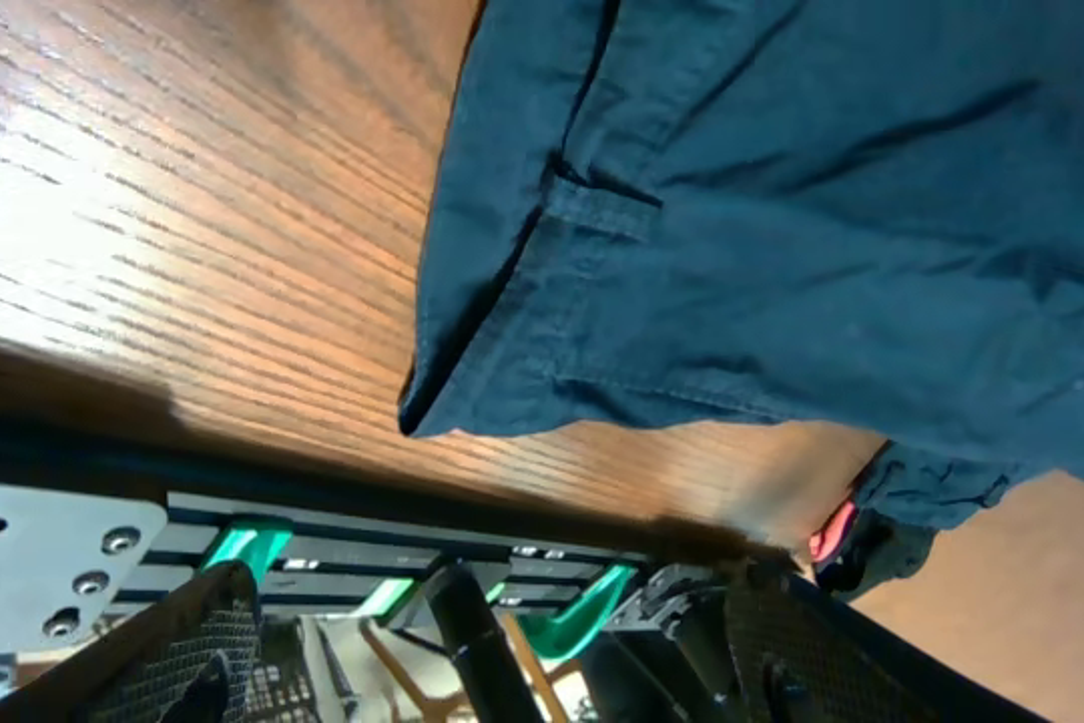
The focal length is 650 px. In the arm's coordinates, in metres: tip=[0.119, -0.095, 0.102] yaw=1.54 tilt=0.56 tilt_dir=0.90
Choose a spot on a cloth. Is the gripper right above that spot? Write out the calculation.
Cloth: pixel (781, 219)
Where the gripper would land: (291, 209)
Error right in the image ≈ 0.177 m
Error up in the image ≈ -0.046 m
Image right, in the arm's axes = (cos(yaw), sin(yaw)) = (cos(1.54), sin(1.54)) = (0.031, 1.000)
Image up, in the arm's axes = (-sin(yaw), cos(yaw)) = (-1.000, 0.031)
Move = error right · image right + error up · image up = 0.177 · (0.031, 1.000) + (-0.046) · (-1.000, 0.031) = (0.051, 0.176) m
Target = tip + move = (0.119, -0.095) + (0.051, 0.176) = (0.170, 0.081) m
Length of the move = √(0.051² + 0.176²) = 0.183 m
Lined up (within 0.02 m)? 0.183 ≥ 0.02, so no
